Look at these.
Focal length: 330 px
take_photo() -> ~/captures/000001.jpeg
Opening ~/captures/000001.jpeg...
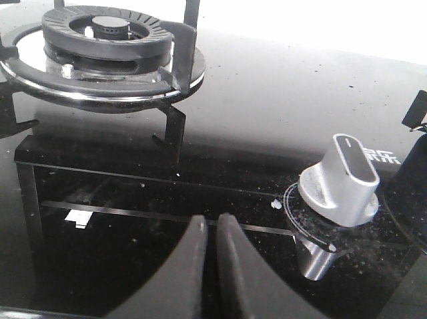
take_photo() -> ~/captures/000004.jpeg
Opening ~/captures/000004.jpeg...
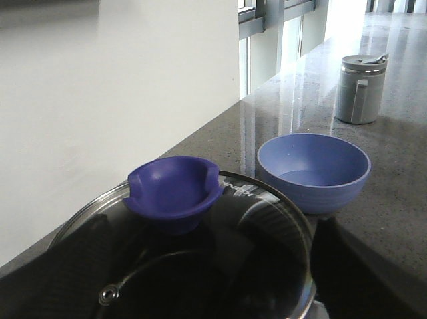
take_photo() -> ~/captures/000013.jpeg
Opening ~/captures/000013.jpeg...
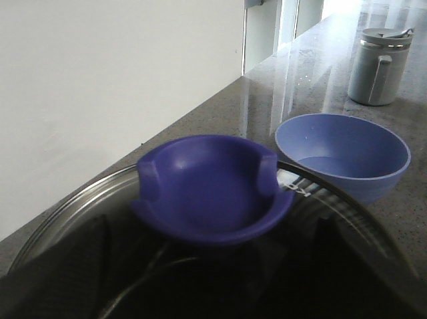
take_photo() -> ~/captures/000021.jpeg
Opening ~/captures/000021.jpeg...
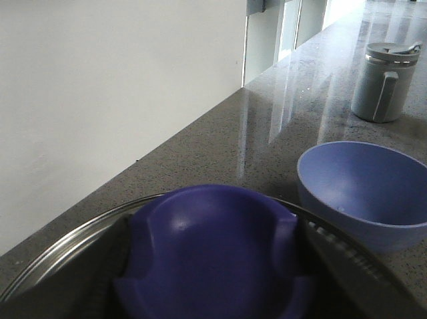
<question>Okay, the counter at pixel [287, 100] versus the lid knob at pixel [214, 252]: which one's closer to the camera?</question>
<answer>lid knob</answer>
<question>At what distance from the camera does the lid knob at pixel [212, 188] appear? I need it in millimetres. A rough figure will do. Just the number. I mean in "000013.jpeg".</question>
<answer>131</answer>
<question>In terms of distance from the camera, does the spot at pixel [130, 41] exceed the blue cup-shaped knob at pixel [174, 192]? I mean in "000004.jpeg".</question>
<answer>yes</answer>
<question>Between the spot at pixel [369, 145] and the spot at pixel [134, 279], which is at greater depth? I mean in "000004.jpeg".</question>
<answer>spot at pixel [369, 145]</answer>
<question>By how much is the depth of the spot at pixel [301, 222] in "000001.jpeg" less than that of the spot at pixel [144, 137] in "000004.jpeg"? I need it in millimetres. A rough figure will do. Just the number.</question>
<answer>374</answer>
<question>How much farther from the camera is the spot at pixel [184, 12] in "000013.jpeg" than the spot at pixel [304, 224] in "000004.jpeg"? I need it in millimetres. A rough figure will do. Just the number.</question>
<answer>296</answer>
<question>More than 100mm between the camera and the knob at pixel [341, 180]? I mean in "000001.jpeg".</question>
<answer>yes</answer>
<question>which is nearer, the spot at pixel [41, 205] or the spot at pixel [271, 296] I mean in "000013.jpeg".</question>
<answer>spot at pixel [271, 296]</answer>
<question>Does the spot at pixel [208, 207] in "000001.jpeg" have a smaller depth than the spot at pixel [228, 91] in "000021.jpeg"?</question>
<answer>yes</answer>
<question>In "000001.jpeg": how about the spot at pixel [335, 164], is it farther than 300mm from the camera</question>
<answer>no</answer>
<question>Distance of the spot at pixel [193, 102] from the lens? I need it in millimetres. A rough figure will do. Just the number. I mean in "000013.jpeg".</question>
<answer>600</answer>
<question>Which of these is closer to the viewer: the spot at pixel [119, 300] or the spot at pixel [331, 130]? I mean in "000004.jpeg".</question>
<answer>spot at pixel [119, 300]</answer>
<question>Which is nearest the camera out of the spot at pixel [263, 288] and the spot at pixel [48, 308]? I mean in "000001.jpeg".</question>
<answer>spot at pixel [263, 288]</answer>
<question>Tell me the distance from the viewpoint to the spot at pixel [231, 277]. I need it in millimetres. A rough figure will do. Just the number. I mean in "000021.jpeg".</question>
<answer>101</answer>
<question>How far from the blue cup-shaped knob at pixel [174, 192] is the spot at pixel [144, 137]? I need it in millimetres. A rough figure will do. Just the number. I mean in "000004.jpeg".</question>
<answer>365</answer>
